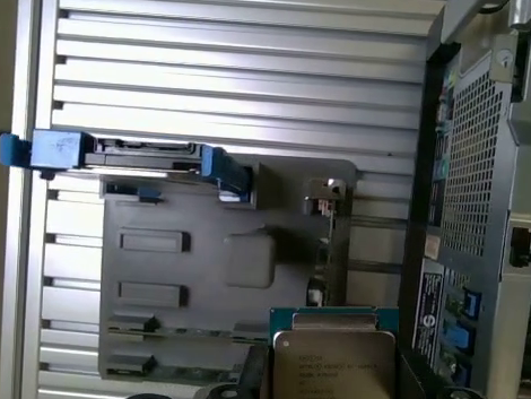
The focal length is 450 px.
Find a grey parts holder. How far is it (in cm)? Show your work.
Position in the image: (198, 267)
Opposite edges: (102, 267), (346, 272)
Span in pixels = √((346 - 102)² + (272 - 267)²) = 244 px
Real span ≈ 21.2 cm
Distance = focal length · real span / span in pixels = 450 · 21.2 / 244 = 39.1 cm
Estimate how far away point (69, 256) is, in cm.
39.3
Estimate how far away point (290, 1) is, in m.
0.377
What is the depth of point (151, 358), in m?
0.387
